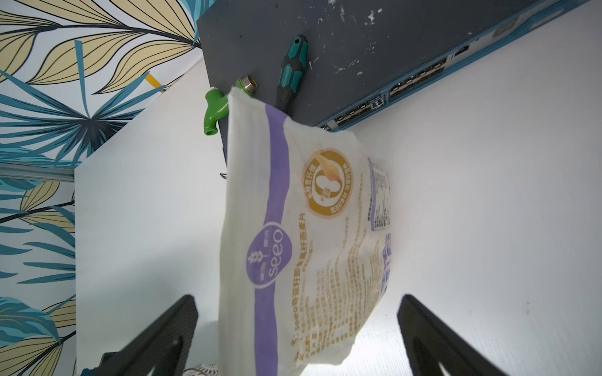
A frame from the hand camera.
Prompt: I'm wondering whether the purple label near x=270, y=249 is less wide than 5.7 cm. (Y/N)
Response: Y

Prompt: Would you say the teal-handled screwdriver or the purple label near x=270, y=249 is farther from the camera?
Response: the teal-handled screwdriver

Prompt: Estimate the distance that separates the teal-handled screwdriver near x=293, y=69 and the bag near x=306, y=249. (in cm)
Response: around 20.7 cm

